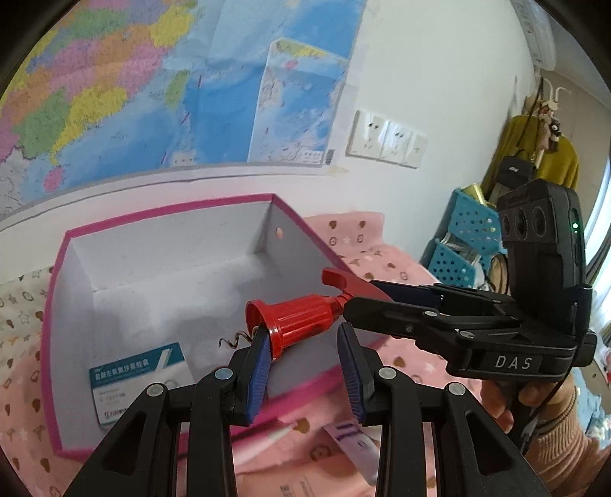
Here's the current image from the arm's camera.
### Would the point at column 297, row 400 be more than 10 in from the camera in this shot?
No

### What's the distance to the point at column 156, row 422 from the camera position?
Roughly 1.9 in

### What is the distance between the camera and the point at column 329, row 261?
Roughly 10.0 in

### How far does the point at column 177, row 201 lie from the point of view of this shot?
Roughly 10.7 in

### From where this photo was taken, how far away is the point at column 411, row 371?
Roughly 10.7 in

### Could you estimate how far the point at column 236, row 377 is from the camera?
Roughly 3.0 in

